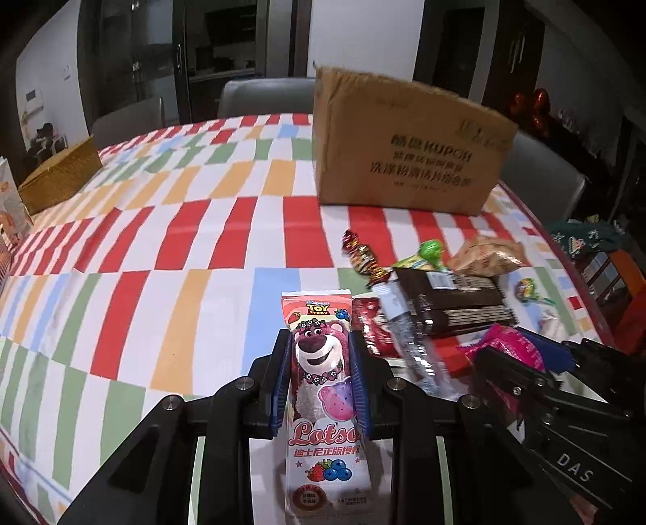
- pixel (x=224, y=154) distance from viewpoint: 14.9 inches.
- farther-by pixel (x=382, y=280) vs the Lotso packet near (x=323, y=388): 3.8 inches.
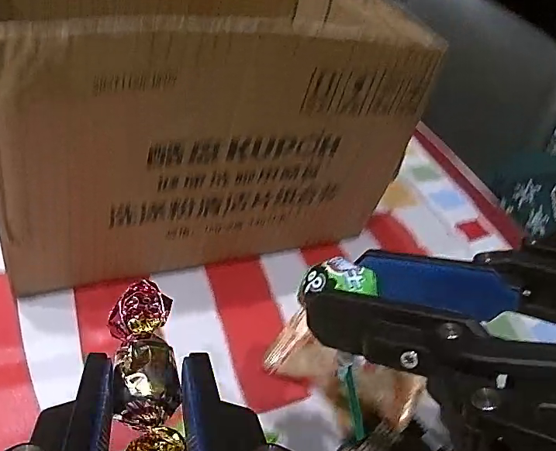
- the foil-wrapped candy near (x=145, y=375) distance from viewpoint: 4.5 inches.
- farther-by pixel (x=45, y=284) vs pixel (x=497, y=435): 5.8 inches.
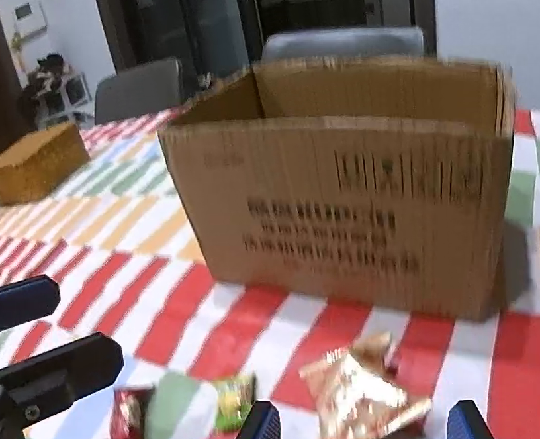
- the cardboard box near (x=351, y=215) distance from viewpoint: 9.8 inches.
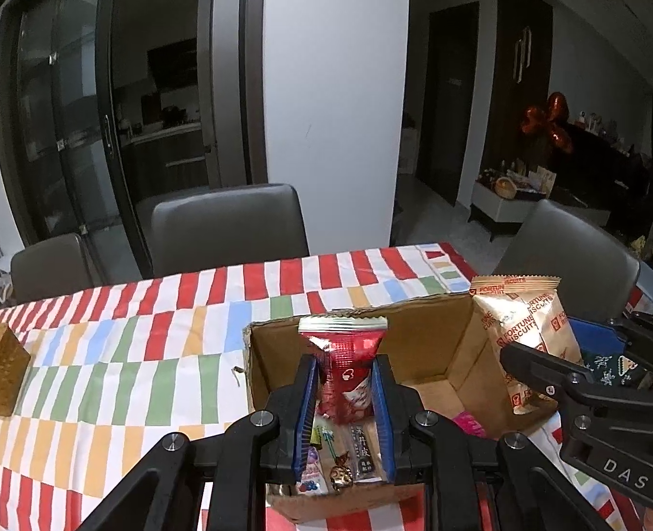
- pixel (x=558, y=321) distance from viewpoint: 4.7 inches.
